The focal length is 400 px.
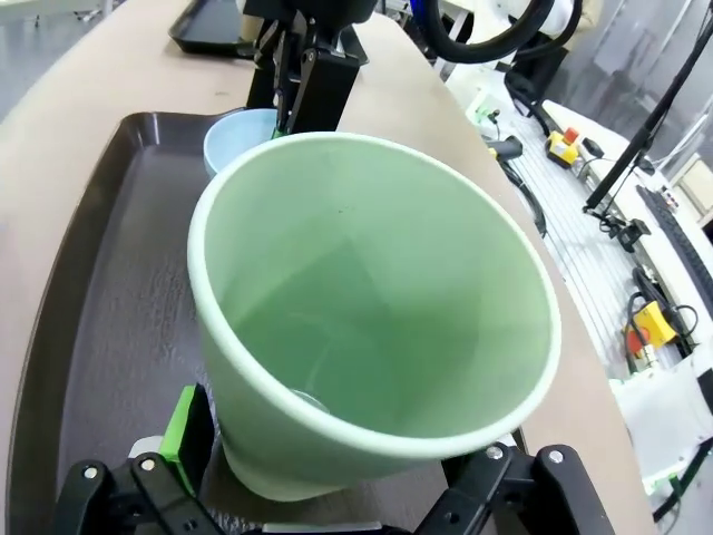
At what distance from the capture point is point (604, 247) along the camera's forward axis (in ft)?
2.520

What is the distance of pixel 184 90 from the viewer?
0.397 m

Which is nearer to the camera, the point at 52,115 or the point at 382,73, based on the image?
the point at 52,115

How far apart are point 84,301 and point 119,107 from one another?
24.5 centimetres

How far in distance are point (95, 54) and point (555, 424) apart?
26.06 inches

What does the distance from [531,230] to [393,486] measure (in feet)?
1.093

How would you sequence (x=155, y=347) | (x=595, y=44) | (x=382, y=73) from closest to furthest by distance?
(x=155, y=347), (x=382, y=73), (x=595, y=44)

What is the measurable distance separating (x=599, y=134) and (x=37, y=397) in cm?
148.2

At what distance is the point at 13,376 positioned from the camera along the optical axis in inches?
6.90

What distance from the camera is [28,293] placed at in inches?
8.22

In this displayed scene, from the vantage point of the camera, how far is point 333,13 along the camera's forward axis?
0.204 metres

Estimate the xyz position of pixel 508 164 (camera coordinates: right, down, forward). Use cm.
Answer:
(35.3, -24.6, 82.0)

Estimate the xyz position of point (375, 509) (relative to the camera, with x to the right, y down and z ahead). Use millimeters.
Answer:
(15, 129, 197)

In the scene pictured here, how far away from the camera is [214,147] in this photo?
0.267m

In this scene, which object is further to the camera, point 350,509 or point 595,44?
point 595,44

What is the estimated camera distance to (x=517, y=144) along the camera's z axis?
0.811 m

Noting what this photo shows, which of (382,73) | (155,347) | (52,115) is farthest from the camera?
(382,73)

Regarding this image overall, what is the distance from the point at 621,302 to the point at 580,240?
0.158m

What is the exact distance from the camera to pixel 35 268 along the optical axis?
22.1 centimetres

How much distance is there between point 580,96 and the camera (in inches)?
118.61

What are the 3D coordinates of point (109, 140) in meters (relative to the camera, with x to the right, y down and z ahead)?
(-0.195, -0.111, 0.278)

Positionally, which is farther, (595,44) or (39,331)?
(595,44)

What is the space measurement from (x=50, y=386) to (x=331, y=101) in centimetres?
22.5
